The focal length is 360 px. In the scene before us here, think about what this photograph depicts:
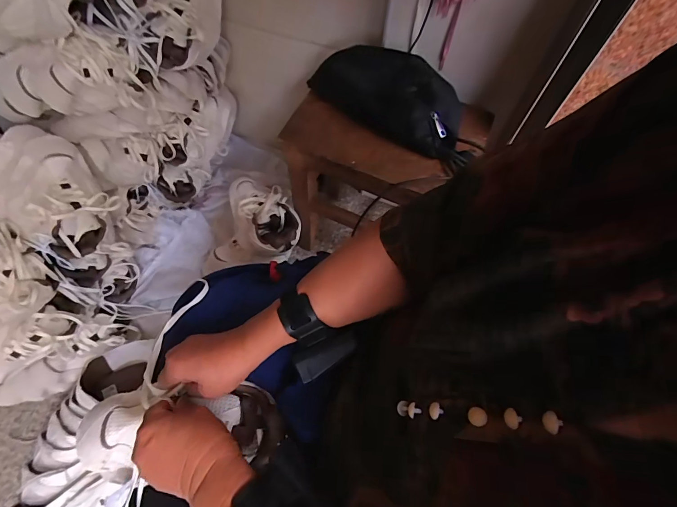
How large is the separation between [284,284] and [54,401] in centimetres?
69.2

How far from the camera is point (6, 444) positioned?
2.462ft

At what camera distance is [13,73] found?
0.57 m

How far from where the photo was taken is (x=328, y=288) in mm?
364

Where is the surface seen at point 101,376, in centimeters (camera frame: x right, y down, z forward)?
(-52.3, 27.1, 77.6)

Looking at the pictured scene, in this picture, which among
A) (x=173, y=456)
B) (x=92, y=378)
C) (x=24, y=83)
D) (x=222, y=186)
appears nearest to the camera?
(x=173, y=456)

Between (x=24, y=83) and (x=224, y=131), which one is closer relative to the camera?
(x=24, y=83)

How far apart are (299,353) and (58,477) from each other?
0.61 m

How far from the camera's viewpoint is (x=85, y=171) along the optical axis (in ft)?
2.24

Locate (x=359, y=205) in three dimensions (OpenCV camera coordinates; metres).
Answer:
(0.060, -0.140, 1.039)

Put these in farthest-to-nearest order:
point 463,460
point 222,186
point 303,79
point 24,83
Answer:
point 222,186
point 303,79
point 24,83
point 463,460

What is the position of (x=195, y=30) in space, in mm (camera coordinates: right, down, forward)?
(-270, -422, 665)

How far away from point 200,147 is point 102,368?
21.72 inches

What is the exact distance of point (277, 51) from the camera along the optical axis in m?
0.82

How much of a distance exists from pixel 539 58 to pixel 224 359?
2.045 ft

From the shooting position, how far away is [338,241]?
38.73 inches

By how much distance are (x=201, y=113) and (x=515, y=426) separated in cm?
89.3

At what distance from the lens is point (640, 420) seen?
15.6cm

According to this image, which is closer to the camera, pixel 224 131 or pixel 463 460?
pixel 463 460

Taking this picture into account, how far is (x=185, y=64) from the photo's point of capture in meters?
0.70

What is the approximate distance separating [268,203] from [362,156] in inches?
9.98

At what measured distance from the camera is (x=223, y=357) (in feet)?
1.19

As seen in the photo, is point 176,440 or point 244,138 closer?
point 176,440
